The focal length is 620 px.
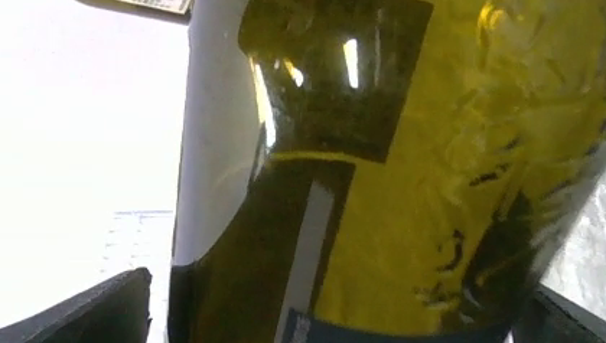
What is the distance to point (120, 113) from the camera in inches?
27.14

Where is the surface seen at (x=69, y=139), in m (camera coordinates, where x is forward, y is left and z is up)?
(0.663, 0.237, 0.032)

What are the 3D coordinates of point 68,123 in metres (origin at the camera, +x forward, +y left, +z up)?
(0.660, 0.237, 0.048)

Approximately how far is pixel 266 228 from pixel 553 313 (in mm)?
64

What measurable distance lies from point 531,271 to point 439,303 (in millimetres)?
17

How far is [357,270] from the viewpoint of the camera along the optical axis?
0.312 feet

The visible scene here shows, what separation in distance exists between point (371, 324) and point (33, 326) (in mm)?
56

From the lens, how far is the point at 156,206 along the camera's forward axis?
718mm

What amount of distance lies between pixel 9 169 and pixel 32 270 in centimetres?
10.4

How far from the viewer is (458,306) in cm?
9.7

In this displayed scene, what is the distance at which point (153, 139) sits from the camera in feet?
2.34

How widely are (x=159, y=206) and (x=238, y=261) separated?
638 millimetres

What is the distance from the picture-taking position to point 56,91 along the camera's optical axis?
65.3 centimetres

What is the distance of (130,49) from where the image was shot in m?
0.69

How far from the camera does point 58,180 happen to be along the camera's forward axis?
0.66m

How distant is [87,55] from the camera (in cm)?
66.5

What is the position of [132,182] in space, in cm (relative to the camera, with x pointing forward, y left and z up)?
(70.2, 18.6, -1.3)
